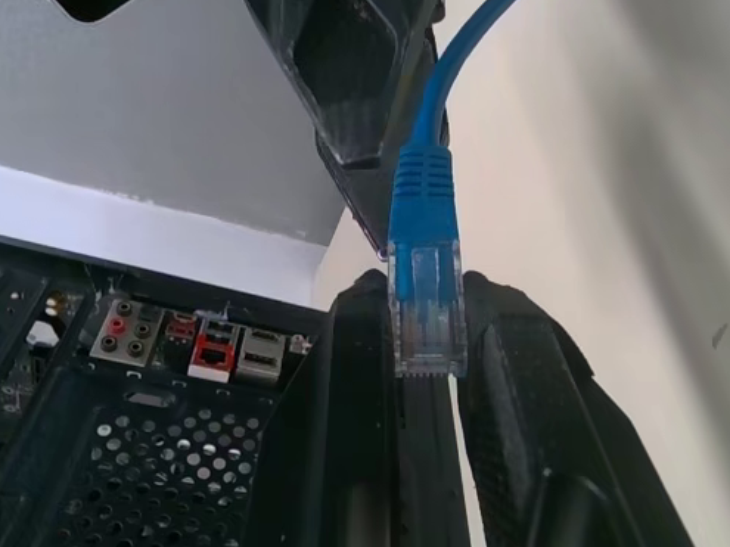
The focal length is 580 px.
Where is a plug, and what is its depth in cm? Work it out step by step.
Position in the image: (426, 285)
Edge pixels: (418, 143), (431, 375)
Size in the image = √((431 − 418)² + (375 − 143)²) = 232 px
Actual size ≈ 3.5 cm
Distance from the camera = focal length × actual size ÷ size in the image = 580 × 3.5 ÷ 232 = 8.8 cm
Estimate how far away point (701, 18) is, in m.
0.183
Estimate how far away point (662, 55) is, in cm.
19.8
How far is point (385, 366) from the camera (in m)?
0.071
